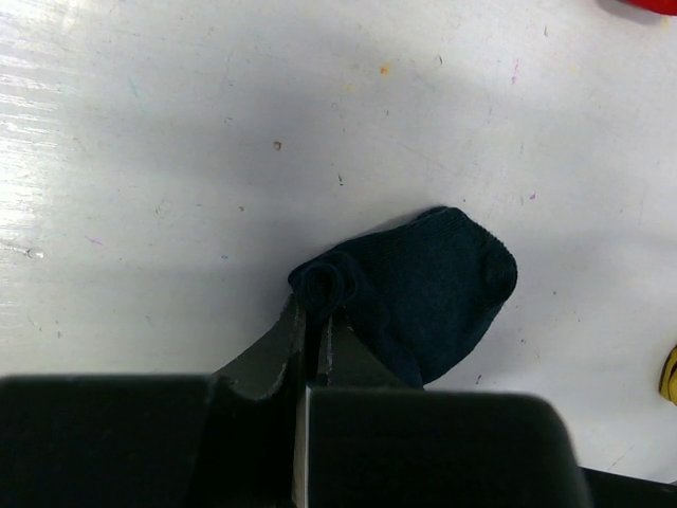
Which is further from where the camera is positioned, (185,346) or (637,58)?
(637,58)

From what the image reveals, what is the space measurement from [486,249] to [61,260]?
15.3cm

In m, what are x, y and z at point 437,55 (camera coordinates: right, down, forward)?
(0.035, -0.069, 0.142)

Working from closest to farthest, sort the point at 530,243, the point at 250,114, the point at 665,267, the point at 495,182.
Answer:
the point at 250,114, the point at 495,182, the point at 530,243, the point at 665,267

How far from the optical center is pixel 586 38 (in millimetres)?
166

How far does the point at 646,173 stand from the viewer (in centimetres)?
21.9

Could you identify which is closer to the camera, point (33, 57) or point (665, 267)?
point (33, 57)

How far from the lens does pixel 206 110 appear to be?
0.118 metres

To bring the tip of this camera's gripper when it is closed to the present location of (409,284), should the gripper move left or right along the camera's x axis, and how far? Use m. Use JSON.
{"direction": "right", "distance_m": 0.035}

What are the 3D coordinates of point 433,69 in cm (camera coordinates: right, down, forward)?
(3.3, -6.5, 14.3)

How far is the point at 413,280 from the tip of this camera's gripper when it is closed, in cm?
4.1

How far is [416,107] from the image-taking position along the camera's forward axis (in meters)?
0.146

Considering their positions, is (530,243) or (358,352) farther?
(530,243)

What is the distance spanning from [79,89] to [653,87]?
0.236m

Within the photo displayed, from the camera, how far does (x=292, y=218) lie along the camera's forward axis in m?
0.143

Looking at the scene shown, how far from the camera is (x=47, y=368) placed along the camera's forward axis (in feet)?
0.416

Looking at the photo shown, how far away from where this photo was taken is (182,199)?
125mm

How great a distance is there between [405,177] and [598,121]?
10.4cm

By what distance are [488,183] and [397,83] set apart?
0.062 m

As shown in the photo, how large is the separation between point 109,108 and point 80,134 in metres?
0.010

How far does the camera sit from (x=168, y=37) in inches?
4.22

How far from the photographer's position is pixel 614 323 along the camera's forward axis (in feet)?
0.879

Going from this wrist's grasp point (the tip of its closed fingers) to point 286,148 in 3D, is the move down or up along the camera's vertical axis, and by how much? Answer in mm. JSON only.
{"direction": "up", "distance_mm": 52}

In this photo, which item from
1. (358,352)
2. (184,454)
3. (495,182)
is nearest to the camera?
(184,454)

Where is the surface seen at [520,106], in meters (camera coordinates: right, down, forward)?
(0.074, -0.061, 0.166)

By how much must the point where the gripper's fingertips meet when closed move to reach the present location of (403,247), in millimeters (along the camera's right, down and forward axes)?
(32, -21, 12)

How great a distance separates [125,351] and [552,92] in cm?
19.0
